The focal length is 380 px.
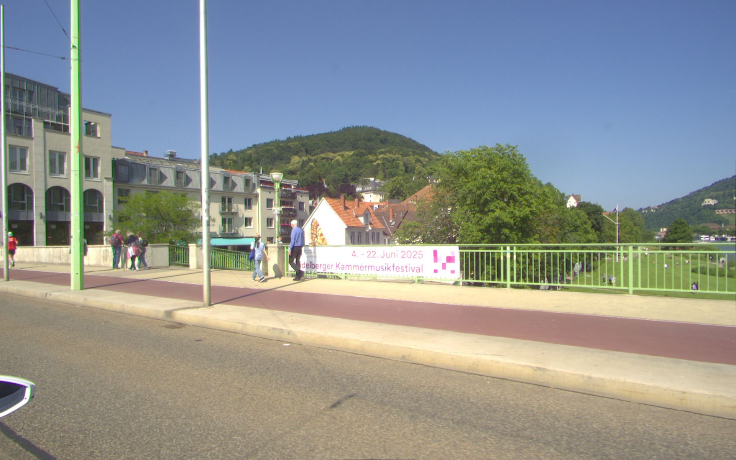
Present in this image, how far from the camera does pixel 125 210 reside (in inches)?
1441

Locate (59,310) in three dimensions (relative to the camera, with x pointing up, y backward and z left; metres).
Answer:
(-1.64, -8.76, 7.19)

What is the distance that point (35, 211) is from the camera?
117ft

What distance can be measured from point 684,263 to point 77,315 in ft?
41.3

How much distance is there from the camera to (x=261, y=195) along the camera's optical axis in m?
54.8

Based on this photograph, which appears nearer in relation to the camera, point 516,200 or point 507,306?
point 507,306

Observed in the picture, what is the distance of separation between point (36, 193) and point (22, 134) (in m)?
5.22

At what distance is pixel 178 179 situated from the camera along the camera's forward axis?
47128 mm

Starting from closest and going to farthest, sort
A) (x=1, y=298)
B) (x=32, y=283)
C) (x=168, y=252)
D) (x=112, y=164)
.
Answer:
(x=1, y=298), (x=32, y=283), (x=168, y=252), (x=112, y=164)

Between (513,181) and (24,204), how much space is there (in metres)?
43.7

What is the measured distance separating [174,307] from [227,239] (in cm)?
4597

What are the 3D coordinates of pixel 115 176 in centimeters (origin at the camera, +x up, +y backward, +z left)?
(651, -4212, 2826)

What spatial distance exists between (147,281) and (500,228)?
23.2m

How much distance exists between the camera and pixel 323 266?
1216 centimetres

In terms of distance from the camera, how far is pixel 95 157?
3963 centimetres

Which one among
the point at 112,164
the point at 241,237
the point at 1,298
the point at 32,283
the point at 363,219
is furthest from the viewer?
the point at 241,237

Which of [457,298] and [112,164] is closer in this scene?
[457,298]

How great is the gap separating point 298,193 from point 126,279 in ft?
162

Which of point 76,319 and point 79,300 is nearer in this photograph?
point 76,319

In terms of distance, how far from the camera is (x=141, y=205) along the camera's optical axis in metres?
34.3

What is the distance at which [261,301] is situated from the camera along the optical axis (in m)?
8.15

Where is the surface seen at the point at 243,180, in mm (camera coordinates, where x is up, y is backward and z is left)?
(7808, -53870, 17894)

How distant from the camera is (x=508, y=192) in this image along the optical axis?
1112 inches
